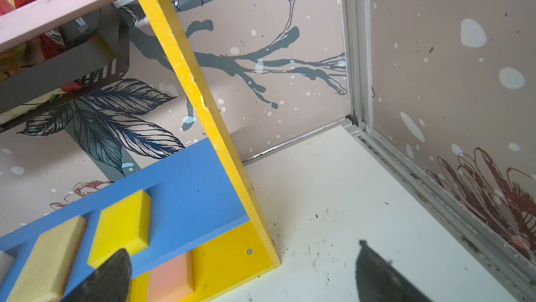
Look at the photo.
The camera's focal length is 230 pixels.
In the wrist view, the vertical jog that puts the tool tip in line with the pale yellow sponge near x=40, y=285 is 21.3 centimetres down.
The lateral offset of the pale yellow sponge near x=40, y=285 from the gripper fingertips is 26.2 centimetres to the left.
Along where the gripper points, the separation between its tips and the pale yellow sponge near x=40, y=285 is 11.7 centimetres.
